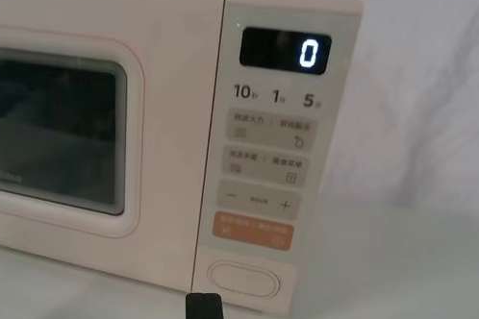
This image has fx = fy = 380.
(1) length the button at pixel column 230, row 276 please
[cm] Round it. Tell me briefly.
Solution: It measures roughly 6 centimetres.
